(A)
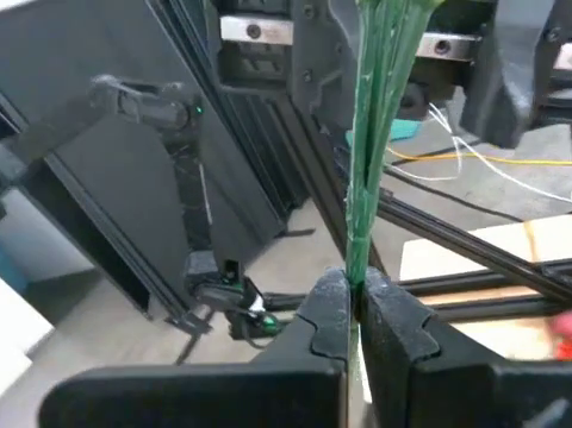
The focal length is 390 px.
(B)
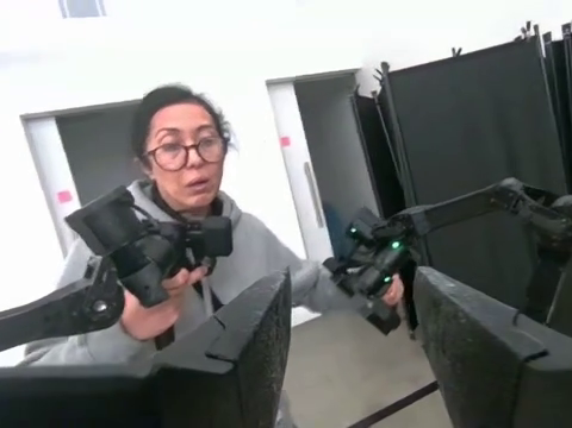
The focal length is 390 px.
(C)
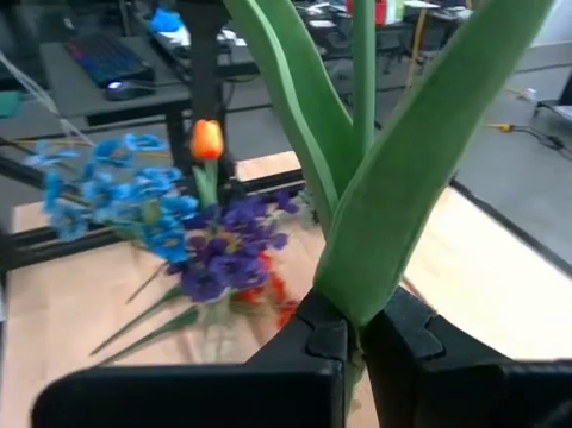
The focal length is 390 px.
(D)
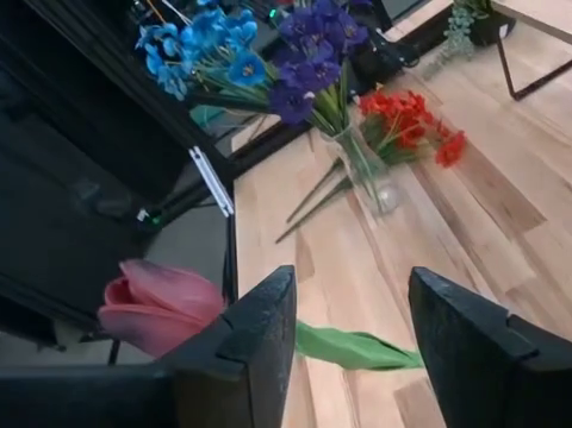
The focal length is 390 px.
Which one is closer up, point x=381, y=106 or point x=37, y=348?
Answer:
I'd say point x=381, y=106.
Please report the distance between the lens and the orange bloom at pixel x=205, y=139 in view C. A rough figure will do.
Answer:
Roughly 440 mm.
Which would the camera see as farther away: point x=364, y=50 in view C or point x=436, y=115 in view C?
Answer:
It would be point x=364, y=50 in view C.
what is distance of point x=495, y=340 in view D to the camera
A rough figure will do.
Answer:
Depth: 61 mm.
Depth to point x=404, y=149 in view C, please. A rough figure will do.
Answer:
It's about 72 mm away.
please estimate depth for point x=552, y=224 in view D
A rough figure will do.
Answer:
About 369 mm from the camera.
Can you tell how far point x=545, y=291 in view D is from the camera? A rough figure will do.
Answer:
About 335 mm.
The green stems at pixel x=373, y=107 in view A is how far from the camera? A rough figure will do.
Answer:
I'd estimate 84 mm.
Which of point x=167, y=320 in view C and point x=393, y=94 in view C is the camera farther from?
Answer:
That's point x=393, y=94 in view C.
